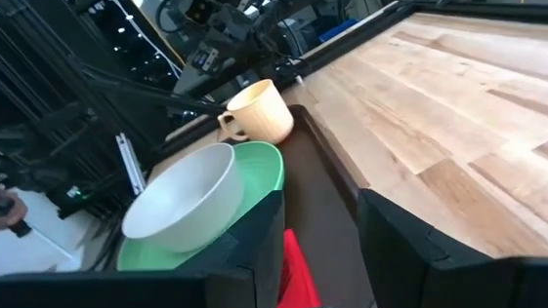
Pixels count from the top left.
Q1. Please tell me the depth of point column 242, row 64 as seen from the camera.
A1. ~29 in.

Q2. Can you see the tray?
A2. Yes.

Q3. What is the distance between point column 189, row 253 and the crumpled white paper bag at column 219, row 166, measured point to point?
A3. Crumpled white paper bag not visible.

